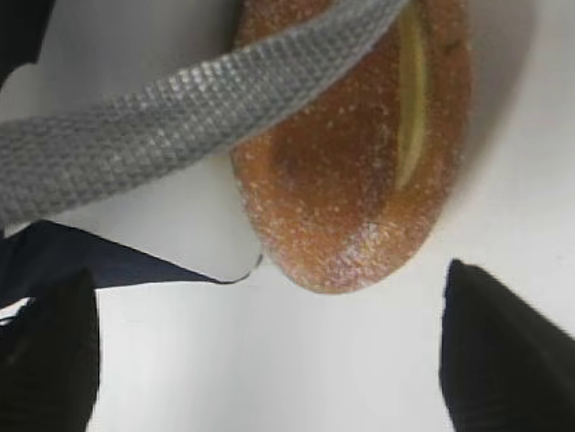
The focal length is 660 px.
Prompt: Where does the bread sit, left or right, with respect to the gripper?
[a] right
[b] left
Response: [a]

